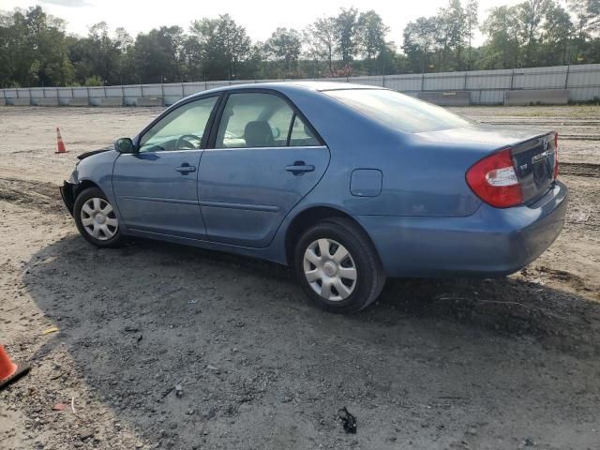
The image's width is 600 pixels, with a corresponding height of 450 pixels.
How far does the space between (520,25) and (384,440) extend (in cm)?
7728

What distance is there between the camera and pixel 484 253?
10.00ft

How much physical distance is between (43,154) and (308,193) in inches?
466

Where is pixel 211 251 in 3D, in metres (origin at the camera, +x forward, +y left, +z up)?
(5.22, 0.93, -0.28)

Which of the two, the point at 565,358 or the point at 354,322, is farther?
the point at 354,322

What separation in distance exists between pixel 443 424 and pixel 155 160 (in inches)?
134

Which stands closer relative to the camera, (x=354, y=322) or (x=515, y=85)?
(x=354, y=322)

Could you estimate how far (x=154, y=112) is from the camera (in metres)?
31.8

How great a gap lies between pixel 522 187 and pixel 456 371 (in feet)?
4.04

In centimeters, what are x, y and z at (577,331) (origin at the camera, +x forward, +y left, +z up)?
(328, -184, -70)

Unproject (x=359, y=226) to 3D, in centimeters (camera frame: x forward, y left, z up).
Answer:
(349, -42, -1)

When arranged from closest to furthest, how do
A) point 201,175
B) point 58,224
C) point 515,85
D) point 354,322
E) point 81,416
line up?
point 81,416
point 354,322
point 201,175
point 58,224
point 515,85

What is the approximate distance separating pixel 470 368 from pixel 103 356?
2350 millimetres

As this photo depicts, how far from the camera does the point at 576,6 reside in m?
61.6

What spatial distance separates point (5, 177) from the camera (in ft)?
31.5

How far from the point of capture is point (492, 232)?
299 centimetres

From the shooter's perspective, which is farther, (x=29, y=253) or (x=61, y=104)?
(x=61, y=104)

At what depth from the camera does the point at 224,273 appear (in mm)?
4645

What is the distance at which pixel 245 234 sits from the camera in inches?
162

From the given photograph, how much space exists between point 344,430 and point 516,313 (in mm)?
1720

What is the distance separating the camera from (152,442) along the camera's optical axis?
250 cm

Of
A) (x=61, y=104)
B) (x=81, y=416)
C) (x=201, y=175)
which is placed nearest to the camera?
(x=81, y=416)

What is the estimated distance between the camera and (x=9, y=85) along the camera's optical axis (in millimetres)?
75688
